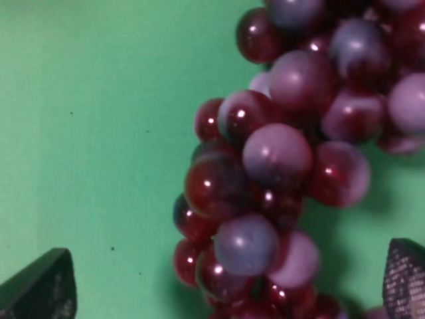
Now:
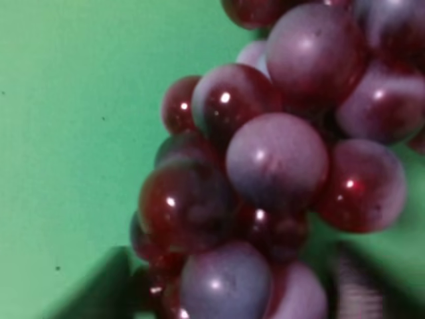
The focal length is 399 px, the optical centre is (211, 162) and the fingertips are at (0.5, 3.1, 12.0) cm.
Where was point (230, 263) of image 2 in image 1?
[248, 225]
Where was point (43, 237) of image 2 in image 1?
[101, 223]
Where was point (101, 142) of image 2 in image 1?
[146, 150]
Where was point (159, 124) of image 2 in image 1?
[192, 135]
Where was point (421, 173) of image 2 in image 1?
[397, 171]
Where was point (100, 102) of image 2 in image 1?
[144, 118]
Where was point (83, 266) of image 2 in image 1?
[132, 246]
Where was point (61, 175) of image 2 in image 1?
[114, 175]
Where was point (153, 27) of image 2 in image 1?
[185, 63]
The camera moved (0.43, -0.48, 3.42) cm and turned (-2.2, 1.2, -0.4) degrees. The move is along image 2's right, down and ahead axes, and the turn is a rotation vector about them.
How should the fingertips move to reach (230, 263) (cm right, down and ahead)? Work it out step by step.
Match in image 1: (248, 225)
Lens distortion: small
Corrected for the turn = (248, 225) rotated by (2.2, -1.2, 0.4) degrees = (239, 210)
Disparity in y = 210 - 263 = -53 px
Pixels from centre = 210 - 162 = 48 px
Depth = (focal length * move down - pixels from centre * move ahead) / disparity = (399 * (-0.48) - 48 * 3.42) / (-53) = (-191.52 - 164.16) / (-53) = -355.68 / (-53) = 6.7 cm
Right of the camera = (x - centre x) * depth / focal length = (230 - 211) * 6.7 / 399 = 0.3 cm
Down from the camera = (y - centre y) * depth / focal length = (263 - 162) * 6.7 / 399 = 1.7 cm
Offset = (right, down, depth) - fingertips = (0.3, 1.7, 6.7) - (0.5, 3.1, 12.0) = (-0.2, -1.4, -5.3) cm
If I closed now, would that point be between the fingertips? no
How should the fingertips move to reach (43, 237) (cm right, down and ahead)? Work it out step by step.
Match in image 1: (101, 223)
Lens distortion: small
Corrected for the turn = (101, 223) rotated by (2.2, -1.2, 0.4) degrees = (92, 207)
Disparity in x = 92 - 43 = 49 px
Pixels from centre = 92 - 211 = -119 px
Depth = (focal length * move right - pixels from centre * move ahead) / disparity = (399 * 0.43 - (-119) * 3.42) / 49 = (171.57 - (-406.98)) / 49 = 578.55 / 49 = 11.8 cm
Right of the camera = (x - centre x) * depth / focal length = (43 - 211) * 11.8 / 399 = -5.0 cm
Down from the camera = (y - centre y) * depth / focal length = (237 - 162) * 11.8 / 399 = 2.2 cm
Offset = (right, down, depth) - fingertips = (-5.0, 2.2, 11.8) - (0.5, 3.1, 12.0) = (-5.5, -0.9, -0.2) cm
If I closed now, would that point be between the fingertips? no
